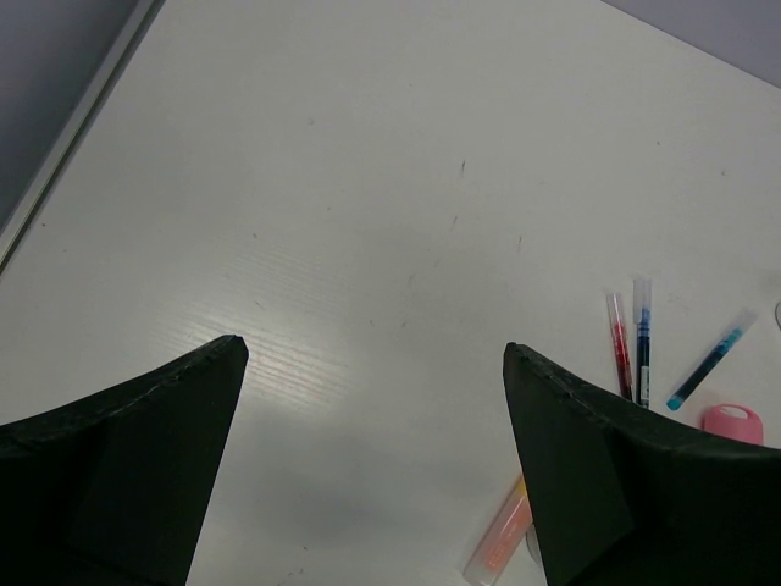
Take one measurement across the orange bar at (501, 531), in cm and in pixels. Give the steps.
Physical size ≈ 2.6 cm
Edges: (489, 525), (519, 542)
Size in the image = √((519 − 489)² + (542 − 525)²) = 34 px
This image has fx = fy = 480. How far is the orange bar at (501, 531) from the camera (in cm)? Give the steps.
Distance = focal length × physical size ÷ size in the image = 480 × 2.6 ÷ 34 = 36.7 cm
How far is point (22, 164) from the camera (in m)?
0.365
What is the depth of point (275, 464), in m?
0.352
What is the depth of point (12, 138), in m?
0.357
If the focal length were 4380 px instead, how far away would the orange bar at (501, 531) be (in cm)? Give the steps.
Distance = focal length × physical size ÷ size in the image = 4380 × 2.6 ÷ 34 = 334.9 cm
